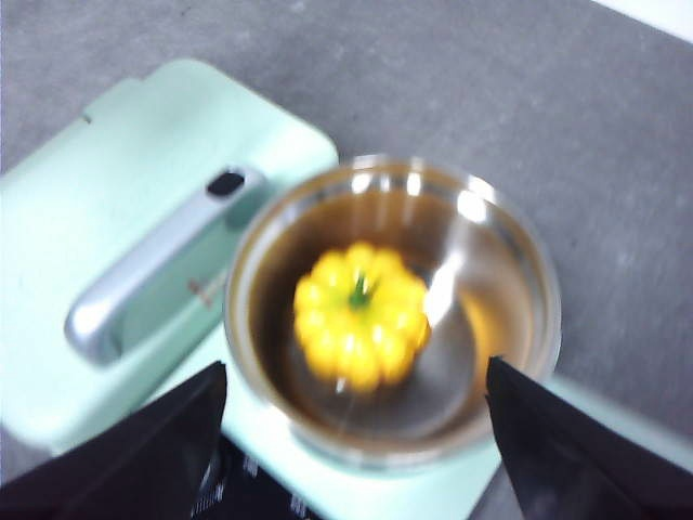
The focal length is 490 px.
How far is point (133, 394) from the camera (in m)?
0.278
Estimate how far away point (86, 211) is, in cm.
31.0
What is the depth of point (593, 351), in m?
0.360
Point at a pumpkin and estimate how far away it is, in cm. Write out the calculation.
Position in the image: (360, 314)
Opposite edges: (330, 250), (394, 384)
Span in pixels = sqrt((394 - 330)^2 + (384 - 250)^2) = 148 px
Actual span: about 8.3 cm
Distance = focal length * actual span / span in pixels = 490 * 8.3 / 148 = 27.5 cm
